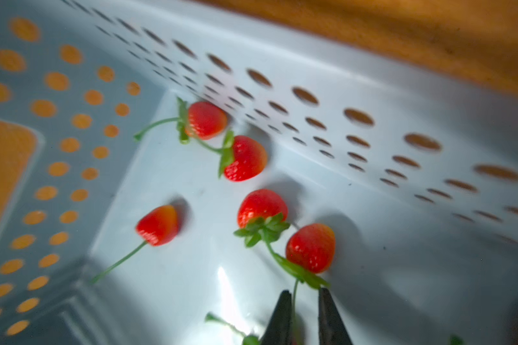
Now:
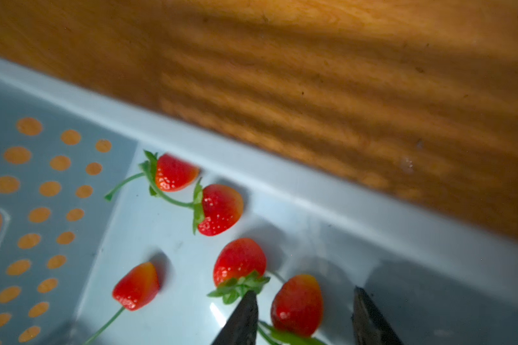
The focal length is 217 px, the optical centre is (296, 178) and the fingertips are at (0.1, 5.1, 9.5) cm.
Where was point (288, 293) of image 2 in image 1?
[308, 237]
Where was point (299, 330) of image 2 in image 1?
[309, 265]
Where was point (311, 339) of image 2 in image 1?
[317, 276]
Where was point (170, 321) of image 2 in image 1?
[186, 263]
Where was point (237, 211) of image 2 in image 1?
[261, 163]
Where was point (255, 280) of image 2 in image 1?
[278, 224]
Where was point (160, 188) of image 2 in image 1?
[191, 133]
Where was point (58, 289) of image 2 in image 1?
[77, 223]
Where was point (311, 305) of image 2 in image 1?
[324, 248]
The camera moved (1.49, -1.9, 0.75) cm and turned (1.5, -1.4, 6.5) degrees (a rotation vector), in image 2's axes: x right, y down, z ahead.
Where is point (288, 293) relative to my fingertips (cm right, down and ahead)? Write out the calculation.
In image 1: (308, 237)
Lens distortion: small
With the camera's turn undone = (308, 237) rotated by (-1.5, 1.4, -6.5) degrees = (320, 241)
Parallax in y = 241 - 293 = -52 px
Pixels from centre = 241 - 178 = 63 px
Depth = (focal length * move down - pixels from centre * move ahead) / parallax = (217 * (-1.9) - 63 * 0.75) / (-52) = (-412.3 - 47.25) / (-52) = -459.55 / (-52) = 8.8 cm
Right of the camera ~ -0.3 cm
Down from the camera ~ 4.4 cm
Offset = (right, down, depth) - fingertips = (-0.3, 4.4, 8.8) - (0.1, 5.1, 9.5) = (-0.4, -0.7, -0.7) cm
If I closed now, would that point be between the fingertips? yes
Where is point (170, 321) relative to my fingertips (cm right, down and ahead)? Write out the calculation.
In image 1: (186, 263)
Lens distortion: small, but non-square pixels can throw off triangulation
Depth by eye ~ 12.7 cm
Right of the camera ~ -7.4 cm
Down from the camera ~ 7.9 cm
Offset = (right, down, depth) - fingertips = (-7.4, 7.9, 12.7) - (0.1, 5.1, 9.5) = (-7.5, 2.8, 3.2) cm
If I closed now, would that point be between the fingertips? no
